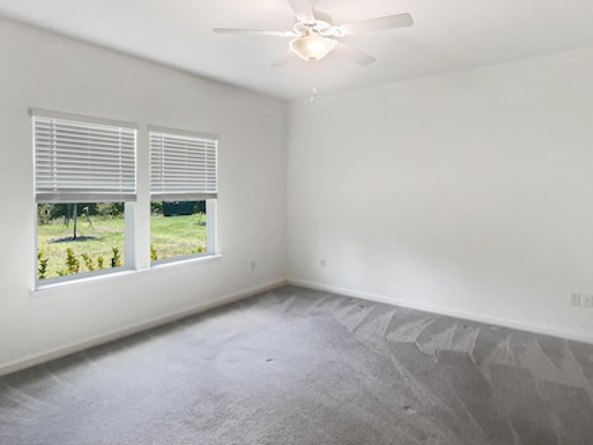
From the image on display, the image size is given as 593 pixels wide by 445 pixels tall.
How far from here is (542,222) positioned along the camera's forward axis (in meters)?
3.91

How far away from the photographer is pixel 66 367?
3.20m

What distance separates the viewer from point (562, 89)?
12.5ft

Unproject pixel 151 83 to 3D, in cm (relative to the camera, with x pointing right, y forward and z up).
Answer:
(-142, 419, 135)

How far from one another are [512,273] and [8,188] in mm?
4537

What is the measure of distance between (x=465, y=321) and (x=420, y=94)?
101 inches

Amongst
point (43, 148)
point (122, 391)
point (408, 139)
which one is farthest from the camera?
point (408, 139)

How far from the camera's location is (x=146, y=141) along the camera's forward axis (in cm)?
415

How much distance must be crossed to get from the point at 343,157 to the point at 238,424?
3747mm

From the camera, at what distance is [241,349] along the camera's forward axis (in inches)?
141

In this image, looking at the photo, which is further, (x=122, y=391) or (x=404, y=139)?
(x=404, y=139)

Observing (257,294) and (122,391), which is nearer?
(122,391)

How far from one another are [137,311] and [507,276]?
3.76m

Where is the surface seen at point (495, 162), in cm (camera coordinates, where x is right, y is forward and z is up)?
(203, 421, 59)

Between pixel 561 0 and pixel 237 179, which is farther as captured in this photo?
pixel 237 179

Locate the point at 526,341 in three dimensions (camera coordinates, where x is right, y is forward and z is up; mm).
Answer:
(2139, 3702, -1113)

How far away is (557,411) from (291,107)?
4732 mm

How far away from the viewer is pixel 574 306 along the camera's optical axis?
3.72 m

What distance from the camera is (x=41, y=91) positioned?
337 centimetres

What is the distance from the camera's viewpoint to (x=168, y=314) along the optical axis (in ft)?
14.2

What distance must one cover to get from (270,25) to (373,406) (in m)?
2.86

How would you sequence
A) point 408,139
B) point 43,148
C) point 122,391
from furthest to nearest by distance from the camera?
point 408,139
point 43,148
point 122,391

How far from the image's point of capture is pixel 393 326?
4.17 metres
